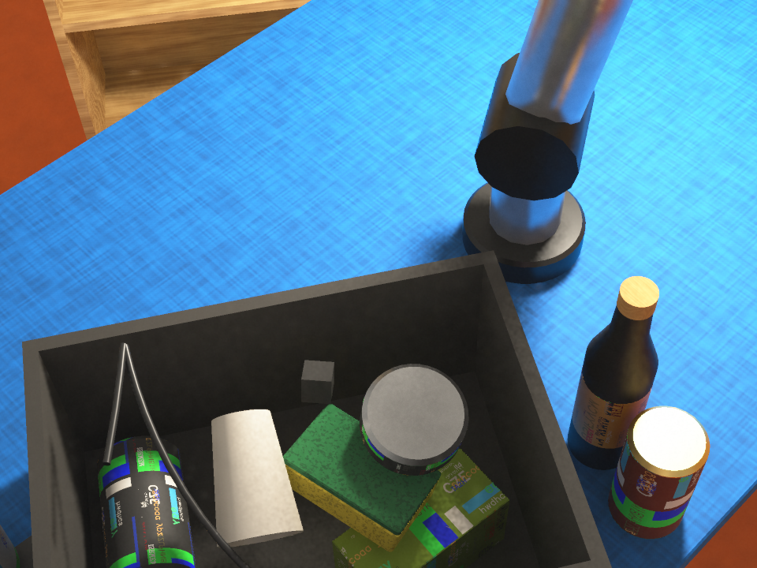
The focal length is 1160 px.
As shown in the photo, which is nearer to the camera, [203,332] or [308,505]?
[203,332]

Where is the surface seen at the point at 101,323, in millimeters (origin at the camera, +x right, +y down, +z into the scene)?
(-279, 39, 1167)

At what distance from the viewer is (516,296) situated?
1.18 metres

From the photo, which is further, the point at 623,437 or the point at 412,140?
the point at 412,140

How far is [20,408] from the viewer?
1.11 meters

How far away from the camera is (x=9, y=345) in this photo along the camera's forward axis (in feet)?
3.78

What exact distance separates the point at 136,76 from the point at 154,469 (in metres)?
1.33

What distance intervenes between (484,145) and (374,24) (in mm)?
439

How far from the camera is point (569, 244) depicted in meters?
1.17

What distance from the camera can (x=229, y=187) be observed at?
1274 mm

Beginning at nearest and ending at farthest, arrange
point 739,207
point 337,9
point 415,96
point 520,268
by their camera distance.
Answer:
point 520,268 → point 739,207 → point 415,96 → point 337,9

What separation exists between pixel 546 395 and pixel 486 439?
18.0 cm

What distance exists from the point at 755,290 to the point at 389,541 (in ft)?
1.64

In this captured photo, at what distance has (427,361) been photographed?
1.09 m

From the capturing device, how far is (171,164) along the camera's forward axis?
51.05 inches

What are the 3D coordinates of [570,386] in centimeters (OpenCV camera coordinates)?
(18.4, 9.8, 111.0)

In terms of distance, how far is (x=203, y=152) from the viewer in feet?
4.29
